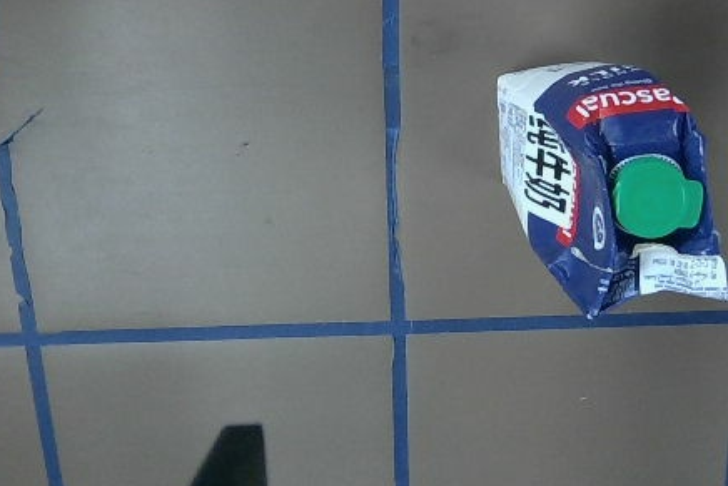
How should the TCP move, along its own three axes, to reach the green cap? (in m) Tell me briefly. It needs 0.073 m to the right, 0.024 m up and 0.147 m forward.
